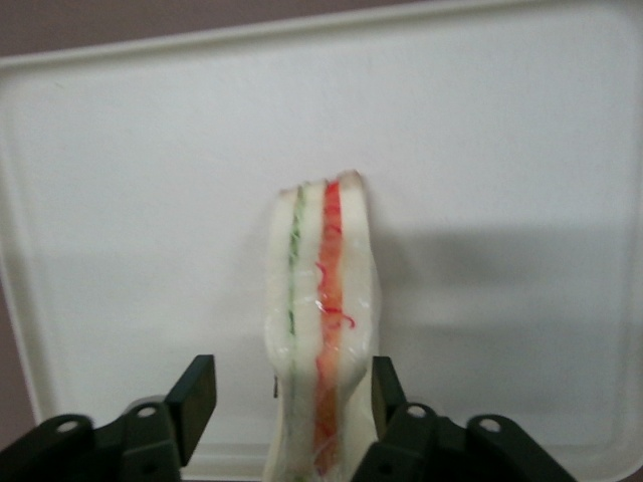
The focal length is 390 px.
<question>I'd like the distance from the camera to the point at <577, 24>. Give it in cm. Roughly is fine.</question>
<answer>~19 centimeters</answer>
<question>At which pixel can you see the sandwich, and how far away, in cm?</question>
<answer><322, 321>, 16 centimeters</answer>
